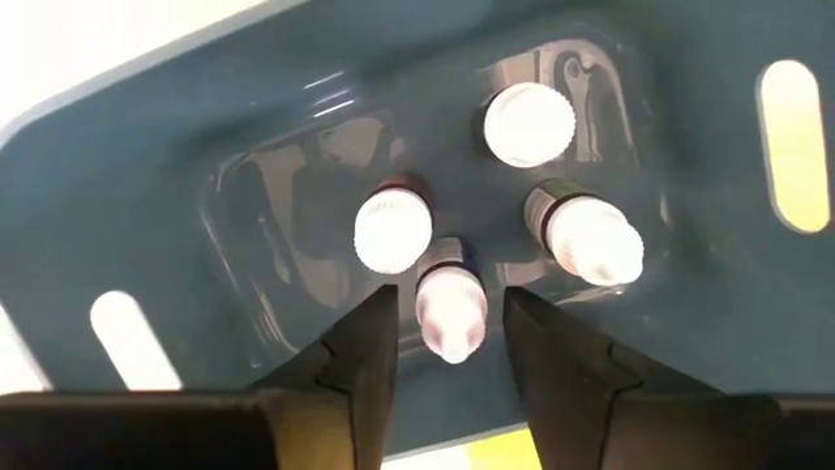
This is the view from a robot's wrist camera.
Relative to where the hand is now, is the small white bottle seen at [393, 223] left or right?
left

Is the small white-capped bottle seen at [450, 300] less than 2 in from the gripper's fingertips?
Yes.

